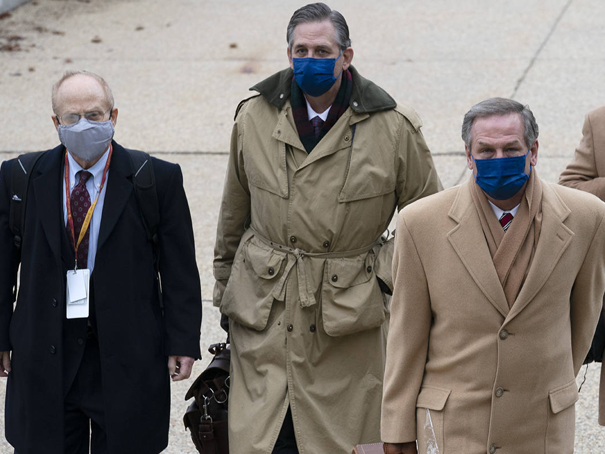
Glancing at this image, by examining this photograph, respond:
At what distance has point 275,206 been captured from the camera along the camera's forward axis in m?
8.17

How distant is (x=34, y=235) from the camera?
7560 mm

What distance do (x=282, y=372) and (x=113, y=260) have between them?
103cm

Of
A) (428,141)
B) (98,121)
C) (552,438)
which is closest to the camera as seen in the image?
(552,438)

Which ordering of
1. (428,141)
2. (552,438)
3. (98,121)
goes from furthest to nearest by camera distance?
(428,141) → (98,121) → (552,438)

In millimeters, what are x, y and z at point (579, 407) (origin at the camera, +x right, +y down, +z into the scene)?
(1487, 965, 10809)

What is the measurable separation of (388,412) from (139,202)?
5.49 feet

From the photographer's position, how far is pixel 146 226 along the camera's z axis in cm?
781

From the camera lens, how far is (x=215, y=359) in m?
8.80

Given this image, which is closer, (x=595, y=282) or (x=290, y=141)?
(x=595, y=282)

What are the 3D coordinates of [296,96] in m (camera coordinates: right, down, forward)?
(-0.02, -0.54, 8.31)

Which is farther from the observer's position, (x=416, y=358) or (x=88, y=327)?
(x=88, y=327)

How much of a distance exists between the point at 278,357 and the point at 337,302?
0.36 metres

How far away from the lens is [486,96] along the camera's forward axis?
2080 cm

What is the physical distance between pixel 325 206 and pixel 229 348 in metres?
1.08

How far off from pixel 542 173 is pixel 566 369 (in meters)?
10.6

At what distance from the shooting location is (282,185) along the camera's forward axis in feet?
26.6

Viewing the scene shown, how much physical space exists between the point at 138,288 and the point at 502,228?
1922 millimetres

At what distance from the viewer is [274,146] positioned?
8.25m

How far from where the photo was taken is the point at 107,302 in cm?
760

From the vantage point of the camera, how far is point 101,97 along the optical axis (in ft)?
24.7

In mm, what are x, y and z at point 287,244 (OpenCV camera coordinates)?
(-60, 73, 8226)

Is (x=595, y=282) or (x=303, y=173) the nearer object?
(x=595, y=282)
